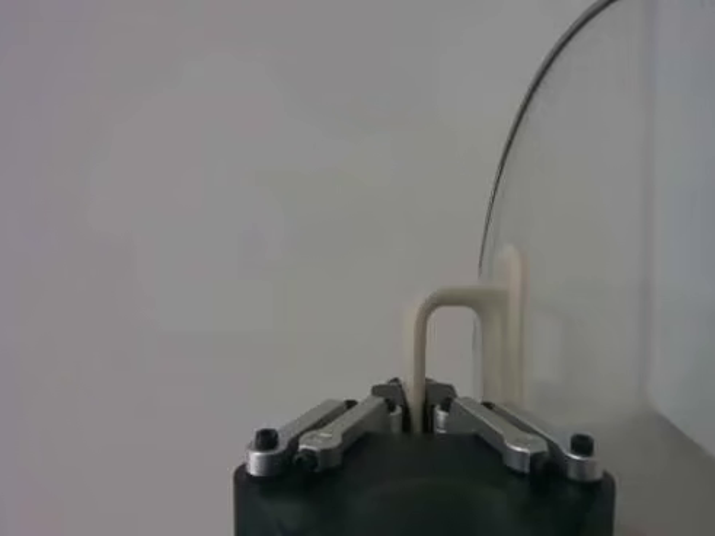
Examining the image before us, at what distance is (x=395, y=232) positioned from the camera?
57.1 cm

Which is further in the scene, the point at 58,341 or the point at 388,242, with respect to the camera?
the point at 58,341

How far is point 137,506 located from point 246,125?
48.7cm

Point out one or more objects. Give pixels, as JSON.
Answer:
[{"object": "glass disc", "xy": [682, 262]}]

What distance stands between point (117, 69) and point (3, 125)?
15.4 cm

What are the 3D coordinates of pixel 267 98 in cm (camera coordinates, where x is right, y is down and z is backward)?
(-10.6, -20.1, -57.8)

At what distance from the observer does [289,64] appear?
569 millimetres

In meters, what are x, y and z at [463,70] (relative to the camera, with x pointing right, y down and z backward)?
(0.121, -0.224, -0.536)

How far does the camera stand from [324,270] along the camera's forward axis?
57.7 centimetres

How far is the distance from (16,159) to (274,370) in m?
0.40

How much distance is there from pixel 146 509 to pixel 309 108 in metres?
0.53

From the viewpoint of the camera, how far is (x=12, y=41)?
602 millimetres

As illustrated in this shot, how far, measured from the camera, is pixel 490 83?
1.750 ft

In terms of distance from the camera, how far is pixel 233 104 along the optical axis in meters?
0.58

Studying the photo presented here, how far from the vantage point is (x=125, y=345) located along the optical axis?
602 mm

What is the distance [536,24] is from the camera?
0.52m
